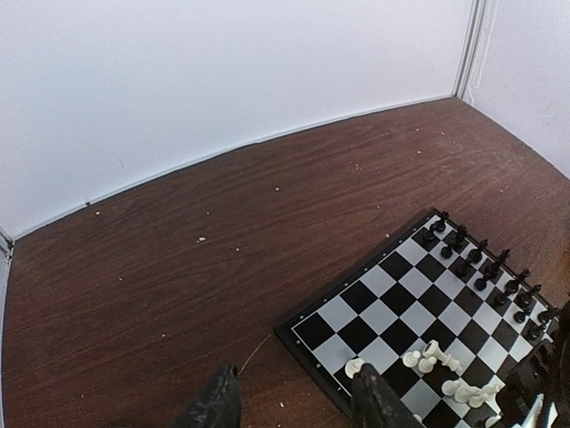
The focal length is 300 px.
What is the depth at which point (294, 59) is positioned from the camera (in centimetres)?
49.4

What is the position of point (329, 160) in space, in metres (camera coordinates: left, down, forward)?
(-0.063, -0.106, 0.504)

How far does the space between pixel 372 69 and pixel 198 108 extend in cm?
37.9

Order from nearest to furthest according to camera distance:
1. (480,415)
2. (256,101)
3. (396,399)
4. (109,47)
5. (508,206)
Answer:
(396,399) → (480,415) → (109,47) → (508,206) → (256,101)

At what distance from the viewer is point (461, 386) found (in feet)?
0.780

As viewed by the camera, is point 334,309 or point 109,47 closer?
point 334,309

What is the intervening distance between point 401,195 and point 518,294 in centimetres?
23.0

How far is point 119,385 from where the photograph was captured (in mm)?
261

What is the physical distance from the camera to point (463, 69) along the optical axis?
0.688m

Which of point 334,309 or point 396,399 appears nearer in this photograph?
point 396,399

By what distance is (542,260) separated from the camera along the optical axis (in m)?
0.349

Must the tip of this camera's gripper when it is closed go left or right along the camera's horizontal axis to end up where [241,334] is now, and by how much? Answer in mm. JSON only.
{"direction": "left", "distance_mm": 57}

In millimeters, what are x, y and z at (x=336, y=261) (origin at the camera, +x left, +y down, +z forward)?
(-54, 48, 369)

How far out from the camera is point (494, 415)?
0.213m

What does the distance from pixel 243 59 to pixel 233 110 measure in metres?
0.096

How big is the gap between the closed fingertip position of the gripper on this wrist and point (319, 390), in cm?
20.8

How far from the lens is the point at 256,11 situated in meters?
0.402

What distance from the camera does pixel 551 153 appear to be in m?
0.541

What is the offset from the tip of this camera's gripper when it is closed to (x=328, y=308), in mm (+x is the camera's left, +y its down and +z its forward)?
(-36, 38, 217)

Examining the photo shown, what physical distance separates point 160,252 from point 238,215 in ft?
0.401

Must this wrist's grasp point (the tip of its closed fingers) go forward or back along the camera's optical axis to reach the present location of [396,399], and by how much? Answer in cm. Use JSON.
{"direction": "back", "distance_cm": 2.5}

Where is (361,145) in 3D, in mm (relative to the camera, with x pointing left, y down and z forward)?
(-126, -142, 534)

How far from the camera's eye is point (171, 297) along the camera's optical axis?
337 mm

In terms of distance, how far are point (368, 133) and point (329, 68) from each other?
15.2 cm

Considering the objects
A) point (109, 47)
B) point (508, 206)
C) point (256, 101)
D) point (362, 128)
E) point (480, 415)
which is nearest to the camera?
point (480, 415)

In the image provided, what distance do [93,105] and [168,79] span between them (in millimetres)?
131

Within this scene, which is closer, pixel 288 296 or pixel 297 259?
pixel 288 296
